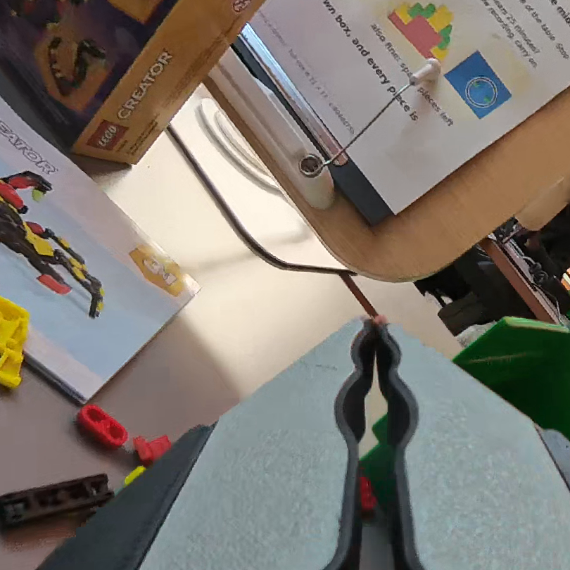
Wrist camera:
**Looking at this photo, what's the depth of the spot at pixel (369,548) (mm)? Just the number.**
230

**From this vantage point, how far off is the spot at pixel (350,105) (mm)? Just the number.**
314

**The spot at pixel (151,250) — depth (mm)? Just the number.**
274

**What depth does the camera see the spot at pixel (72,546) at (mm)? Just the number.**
76

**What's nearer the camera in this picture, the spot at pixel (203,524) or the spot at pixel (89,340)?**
spot at pixel (203,524)

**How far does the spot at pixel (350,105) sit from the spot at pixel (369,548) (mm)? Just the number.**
223

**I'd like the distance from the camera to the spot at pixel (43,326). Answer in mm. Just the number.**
198

